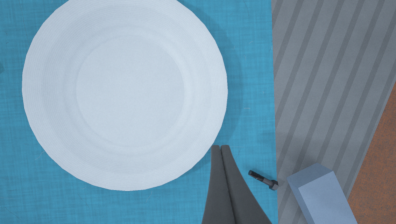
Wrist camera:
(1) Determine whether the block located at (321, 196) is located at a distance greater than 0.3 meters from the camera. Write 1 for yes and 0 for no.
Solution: 0
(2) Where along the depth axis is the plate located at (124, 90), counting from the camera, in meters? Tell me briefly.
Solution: 0.184 meters or so.
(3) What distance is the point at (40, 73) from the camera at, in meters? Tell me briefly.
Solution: About 0.172 meters.
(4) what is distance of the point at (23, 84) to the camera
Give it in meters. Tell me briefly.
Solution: Around 0.170 meters.
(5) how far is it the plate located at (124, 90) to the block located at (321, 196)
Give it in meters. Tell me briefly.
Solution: 0.214 meters
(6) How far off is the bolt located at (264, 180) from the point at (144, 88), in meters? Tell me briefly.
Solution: About 0.153 meters.
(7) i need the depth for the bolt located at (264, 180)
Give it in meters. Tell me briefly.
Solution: Maybe 0.188 meters.
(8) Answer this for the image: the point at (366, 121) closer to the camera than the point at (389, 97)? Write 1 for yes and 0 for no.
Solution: 1
